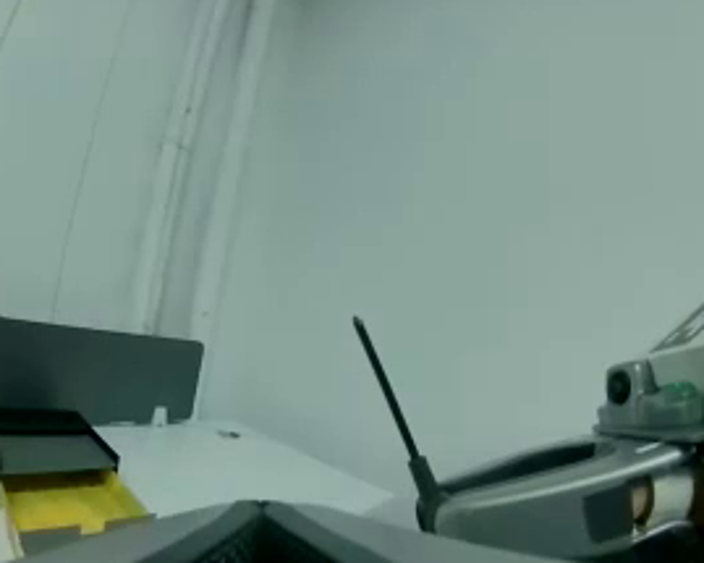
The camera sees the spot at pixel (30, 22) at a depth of 703 millimetres.
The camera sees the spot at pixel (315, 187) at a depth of 1338 millimetres.
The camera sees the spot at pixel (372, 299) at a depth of 1141 millimetres.
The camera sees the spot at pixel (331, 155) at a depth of 1335 millimetres.
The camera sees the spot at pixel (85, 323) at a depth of 888 millimetres.
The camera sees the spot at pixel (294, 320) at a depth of 1265 millimetres.
